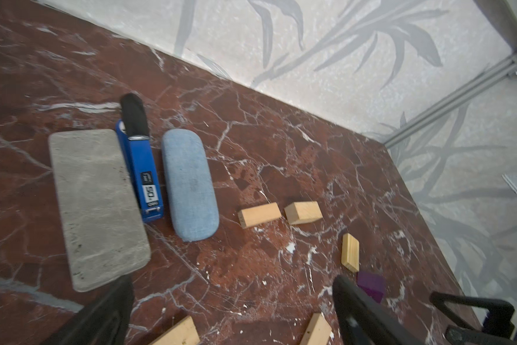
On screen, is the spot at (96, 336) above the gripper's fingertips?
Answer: Nope.
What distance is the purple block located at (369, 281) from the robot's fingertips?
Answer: 387 mm.
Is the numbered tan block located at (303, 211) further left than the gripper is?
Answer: Nope.
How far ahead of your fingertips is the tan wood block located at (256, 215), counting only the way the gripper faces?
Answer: 194 mm.
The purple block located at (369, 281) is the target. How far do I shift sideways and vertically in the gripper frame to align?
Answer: 250 mm right, 236 mm down.
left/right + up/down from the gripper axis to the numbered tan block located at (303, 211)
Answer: 124 mm right, 121 mm down.
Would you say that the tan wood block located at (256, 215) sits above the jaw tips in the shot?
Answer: Yep.
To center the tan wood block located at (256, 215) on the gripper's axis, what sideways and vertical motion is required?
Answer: 38 mm right, 108 mm down.
